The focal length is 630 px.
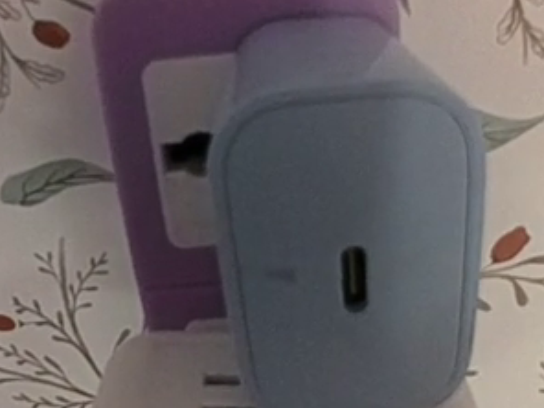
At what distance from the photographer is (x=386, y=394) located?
0.072m

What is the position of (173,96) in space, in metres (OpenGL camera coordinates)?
(-0.015, 0.016, -0.094)

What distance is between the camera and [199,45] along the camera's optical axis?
0.092 m

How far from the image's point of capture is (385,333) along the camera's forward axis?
2.69 inches

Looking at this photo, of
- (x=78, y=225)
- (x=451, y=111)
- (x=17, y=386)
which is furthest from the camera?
(x=17, y=386)

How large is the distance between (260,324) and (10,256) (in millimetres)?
100

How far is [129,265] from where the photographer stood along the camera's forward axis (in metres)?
0.147

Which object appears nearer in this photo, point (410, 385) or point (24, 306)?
point (410, 385)

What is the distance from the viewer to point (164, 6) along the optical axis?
0.298 feet

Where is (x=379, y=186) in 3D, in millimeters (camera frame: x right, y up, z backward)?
(11, 2, -62)

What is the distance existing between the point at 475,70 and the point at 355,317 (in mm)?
81

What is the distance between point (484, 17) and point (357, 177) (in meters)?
0.080

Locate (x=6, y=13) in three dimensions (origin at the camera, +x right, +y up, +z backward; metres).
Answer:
(-0.056, 0.040, -0.120)

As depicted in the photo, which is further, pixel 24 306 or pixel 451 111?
pixel 24 306

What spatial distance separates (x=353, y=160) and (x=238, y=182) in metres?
0.012

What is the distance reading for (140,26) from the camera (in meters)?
0.092

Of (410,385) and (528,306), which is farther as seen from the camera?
(528,306)

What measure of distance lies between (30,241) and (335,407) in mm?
98

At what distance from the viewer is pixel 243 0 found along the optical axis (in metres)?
0.088

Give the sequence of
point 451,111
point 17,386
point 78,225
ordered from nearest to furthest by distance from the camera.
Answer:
point 451,111 → point 78,225 → point 17,386

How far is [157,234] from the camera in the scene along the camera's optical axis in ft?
0.319

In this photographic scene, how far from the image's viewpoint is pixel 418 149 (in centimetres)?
6.0
